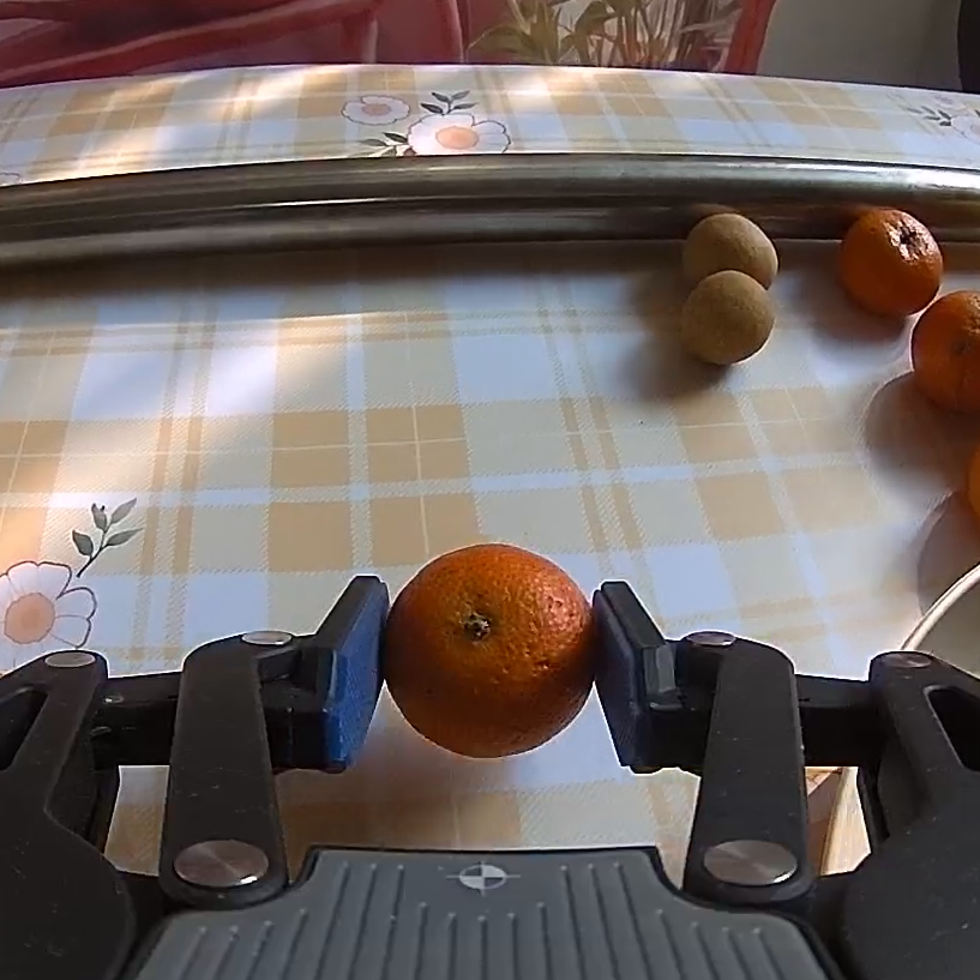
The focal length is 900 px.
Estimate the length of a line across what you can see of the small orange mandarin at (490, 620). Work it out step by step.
Real size ≈ 3.4 cm
Edge pixels: (490, 543), (490, 758)
Size in pixels = 758 − 543 = 215 px
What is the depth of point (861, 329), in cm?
26.4
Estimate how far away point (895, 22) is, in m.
1.32
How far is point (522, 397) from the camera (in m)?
0.23
